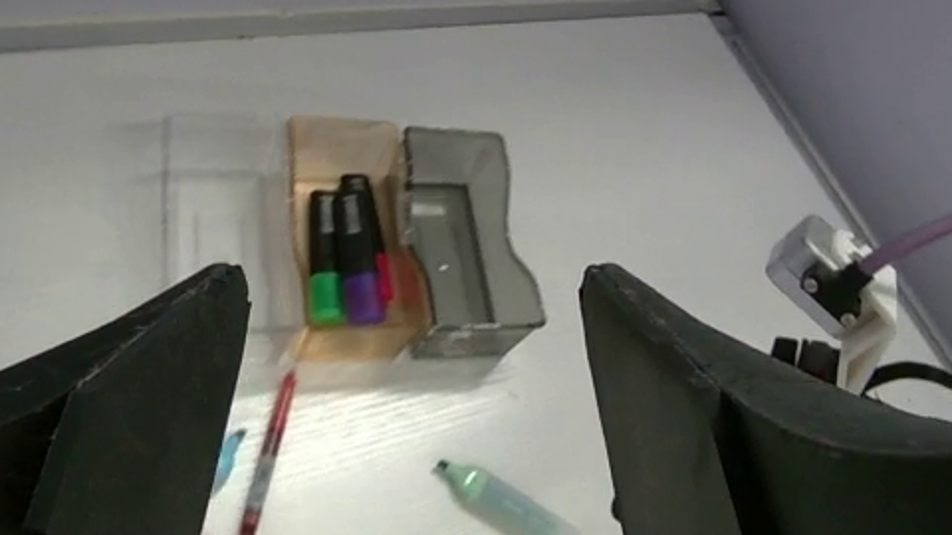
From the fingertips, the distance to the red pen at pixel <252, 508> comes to 35.9 centimeters.
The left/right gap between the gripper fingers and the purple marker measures 5.5 centimeters left.
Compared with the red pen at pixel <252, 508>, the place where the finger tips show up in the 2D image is higher.
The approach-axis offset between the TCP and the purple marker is 22.8 centimeters.
